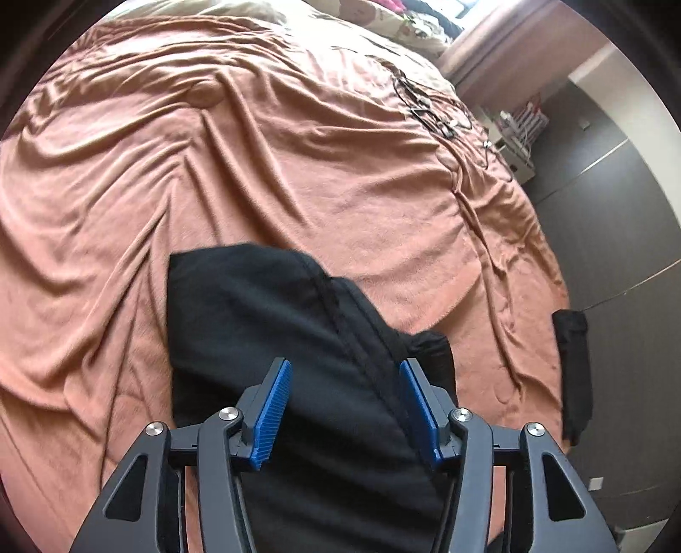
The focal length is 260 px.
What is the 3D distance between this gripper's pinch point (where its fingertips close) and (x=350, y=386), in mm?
16

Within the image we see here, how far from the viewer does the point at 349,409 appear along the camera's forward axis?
128 mm

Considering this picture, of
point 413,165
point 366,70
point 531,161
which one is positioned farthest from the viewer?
point 531,161

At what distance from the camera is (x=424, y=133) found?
37.7cm

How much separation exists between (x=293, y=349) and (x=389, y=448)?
0.077 m

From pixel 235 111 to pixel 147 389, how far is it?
0.959 ft

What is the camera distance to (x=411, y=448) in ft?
0.410

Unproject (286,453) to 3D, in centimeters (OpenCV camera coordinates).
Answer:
(-3.0, 8.8, 12.3)

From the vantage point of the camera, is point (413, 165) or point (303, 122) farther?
point (413, 165)

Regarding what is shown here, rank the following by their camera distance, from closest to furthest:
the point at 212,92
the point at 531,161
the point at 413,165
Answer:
1. the point at 212,92
2. the point at 413,165
3. the point at 531,161

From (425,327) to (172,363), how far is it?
8.33 inches

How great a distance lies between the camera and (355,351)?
0.471 feet

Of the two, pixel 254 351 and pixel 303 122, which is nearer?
pixel 254 351

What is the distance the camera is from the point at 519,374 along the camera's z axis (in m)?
0.282

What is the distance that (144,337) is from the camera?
138mm

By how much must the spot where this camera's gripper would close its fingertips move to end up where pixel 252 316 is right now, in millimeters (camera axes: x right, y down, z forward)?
(-50, -22, 11)

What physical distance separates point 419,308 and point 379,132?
248 millimetres

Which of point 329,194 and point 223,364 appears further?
point 329,194

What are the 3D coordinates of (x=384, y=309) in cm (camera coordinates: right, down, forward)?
(3.9, 1.3, 23.1)

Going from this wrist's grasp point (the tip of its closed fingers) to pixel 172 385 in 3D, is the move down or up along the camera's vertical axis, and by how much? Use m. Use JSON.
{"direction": "down", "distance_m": 0.022}

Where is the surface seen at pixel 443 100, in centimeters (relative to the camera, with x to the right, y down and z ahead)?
(28.4, -54.0, 54.3)

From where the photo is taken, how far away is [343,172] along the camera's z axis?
0.278 m

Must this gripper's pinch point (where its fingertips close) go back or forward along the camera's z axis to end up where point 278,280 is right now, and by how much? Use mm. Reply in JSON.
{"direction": "forward", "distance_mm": 25}

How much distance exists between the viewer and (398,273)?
0.256 metres

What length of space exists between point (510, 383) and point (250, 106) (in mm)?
476

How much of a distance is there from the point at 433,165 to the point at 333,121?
163 millimetres

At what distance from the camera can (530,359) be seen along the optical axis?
0.320m
